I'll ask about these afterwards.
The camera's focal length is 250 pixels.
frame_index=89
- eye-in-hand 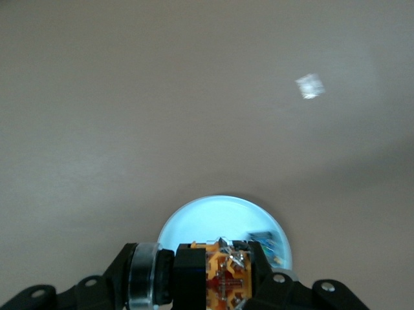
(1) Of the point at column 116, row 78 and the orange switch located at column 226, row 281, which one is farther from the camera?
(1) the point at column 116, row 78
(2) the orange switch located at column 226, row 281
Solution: (1)
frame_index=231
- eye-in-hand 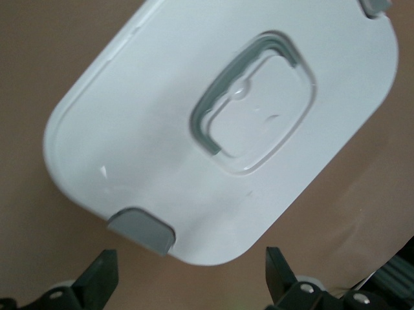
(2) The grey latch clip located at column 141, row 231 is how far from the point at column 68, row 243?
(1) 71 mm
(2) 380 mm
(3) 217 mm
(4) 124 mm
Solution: (3)
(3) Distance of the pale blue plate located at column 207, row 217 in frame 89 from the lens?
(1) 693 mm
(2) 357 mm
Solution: (2)
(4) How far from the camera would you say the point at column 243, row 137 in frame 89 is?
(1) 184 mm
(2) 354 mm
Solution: (2)
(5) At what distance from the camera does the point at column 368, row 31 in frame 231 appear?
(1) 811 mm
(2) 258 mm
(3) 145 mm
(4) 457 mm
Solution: (2)
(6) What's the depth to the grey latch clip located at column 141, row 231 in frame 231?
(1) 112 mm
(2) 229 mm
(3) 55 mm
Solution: (2)
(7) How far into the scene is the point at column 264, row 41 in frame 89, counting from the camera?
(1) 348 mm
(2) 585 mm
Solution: (1)
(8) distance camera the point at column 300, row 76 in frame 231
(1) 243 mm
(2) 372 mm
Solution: (1)
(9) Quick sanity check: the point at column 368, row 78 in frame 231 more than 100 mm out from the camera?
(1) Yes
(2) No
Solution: (1)
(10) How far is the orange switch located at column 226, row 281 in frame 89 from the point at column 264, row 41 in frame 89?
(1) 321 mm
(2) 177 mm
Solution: (1)
